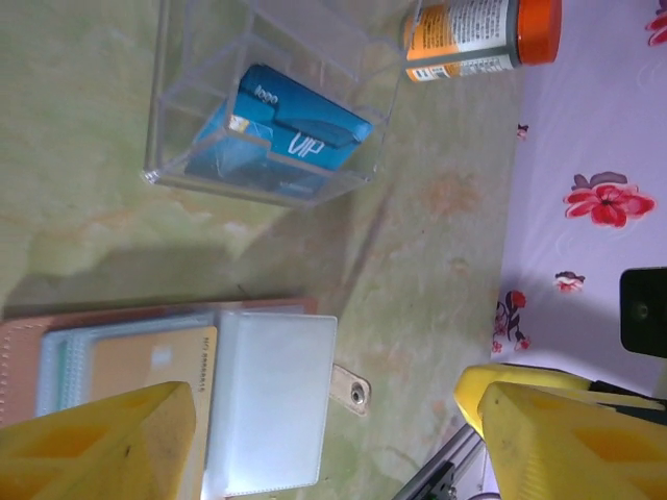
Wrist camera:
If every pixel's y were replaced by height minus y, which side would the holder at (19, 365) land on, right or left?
left
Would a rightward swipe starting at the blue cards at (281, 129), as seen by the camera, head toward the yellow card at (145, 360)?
no
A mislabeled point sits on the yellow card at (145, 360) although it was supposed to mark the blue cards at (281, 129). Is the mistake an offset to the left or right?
left
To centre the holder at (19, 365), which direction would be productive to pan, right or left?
left
